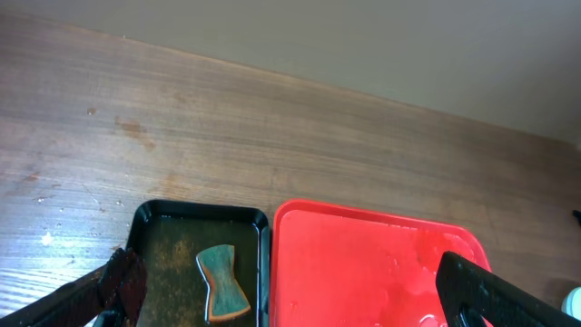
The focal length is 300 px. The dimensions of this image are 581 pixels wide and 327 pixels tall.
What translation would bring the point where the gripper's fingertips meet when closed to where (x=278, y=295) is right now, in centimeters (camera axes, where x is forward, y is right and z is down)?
(32.4, -1.7, 15.4)

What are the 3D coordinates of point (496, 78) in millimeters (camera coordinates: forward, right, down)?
(714, 503, -210)

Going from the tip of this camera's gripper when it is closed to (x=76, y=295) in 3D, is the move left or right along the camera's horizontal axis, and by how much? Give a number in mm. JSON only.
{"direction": "left", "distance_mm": 48}

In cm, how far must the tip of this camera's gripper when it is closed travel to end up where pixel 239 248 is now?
36.7

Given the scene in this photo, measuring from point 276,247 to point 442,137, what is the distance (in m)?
0.532

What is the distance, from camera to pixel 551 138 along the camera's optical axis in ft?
2.897

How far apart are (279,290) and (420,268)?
0.839ft

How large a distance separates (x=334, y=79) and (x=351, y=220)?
368 mm

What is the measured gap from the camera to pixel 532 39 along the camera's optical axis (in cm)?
63.2

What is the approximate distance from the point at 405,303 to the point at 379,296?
46 mm

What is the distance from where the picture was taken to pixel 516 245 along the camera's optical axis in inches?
23.62

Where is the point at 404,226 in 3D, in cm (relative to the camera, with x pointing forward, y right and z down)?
(54.6, 21.1, 11.6)

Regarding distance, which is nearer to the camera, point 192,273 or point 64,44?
point 192,273

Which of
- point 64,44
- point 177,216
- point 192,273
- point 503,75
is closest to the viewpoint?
point 192,273

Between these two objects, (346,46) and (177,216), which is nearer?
(177,216)

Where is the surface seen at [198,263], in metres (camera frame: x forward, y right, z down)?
(0.399, -0.126, 0.136)

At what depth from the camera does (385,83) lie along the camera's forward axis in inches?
28.78

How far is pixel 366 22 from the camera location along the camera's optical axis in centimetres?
60.7

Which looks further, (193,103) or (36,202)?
(193,103)

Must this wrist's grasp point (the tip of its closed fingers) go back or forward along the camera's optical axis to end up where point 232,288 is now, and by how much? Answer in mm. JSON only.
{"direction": "forward", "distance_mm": 288}

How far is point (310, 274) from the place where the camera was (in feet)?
1.472

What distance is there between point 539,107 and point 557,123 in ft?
0.356

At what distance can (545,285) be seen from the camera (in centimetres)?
56.2

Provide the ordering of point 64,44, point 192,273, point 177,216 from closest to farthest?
point 192,273 → point 177,216 → point 64,44

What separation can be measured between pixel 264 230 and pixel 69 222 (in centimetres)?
27.2

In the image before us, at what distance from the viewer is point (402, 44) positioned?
646mm

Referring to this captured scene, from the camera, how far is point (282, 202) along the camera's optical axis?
1.681 feet
